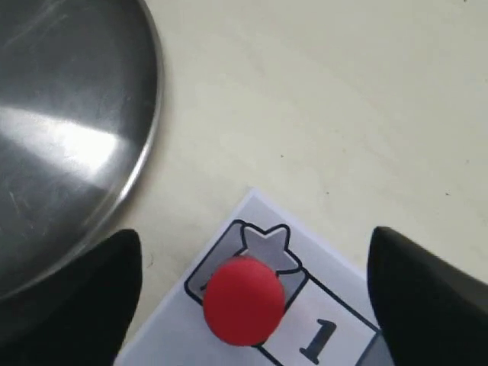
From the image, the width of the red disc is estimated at 33 millimeters.
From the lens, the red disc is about 153 millimeters away.
